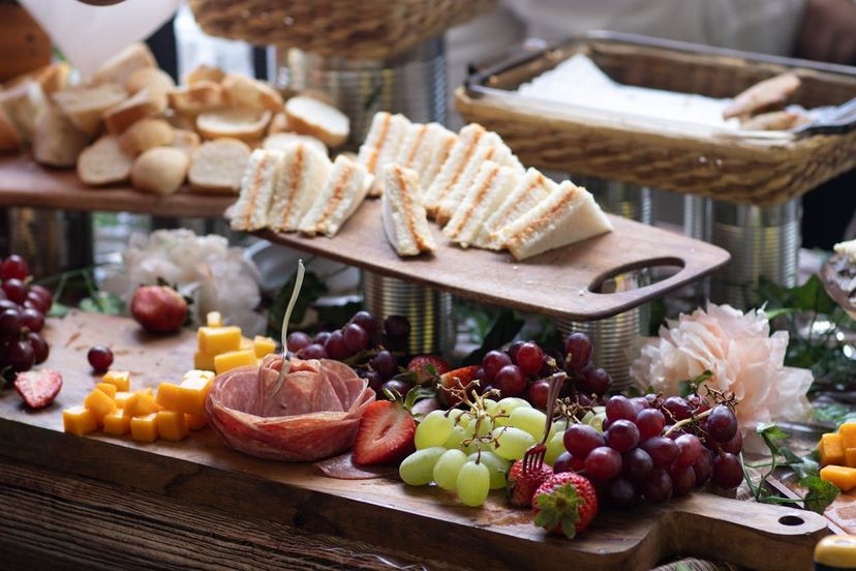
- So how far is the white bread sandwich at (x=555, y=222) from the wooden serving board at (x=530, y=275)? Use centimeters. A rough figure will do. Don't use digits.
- five centimetres
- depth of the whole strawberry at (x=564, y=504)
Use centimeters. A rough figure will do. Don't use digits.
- one hundred nine centimetres
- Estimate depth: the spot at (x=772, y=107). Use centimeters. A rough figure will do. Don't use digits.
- one hundred fifty centimetres
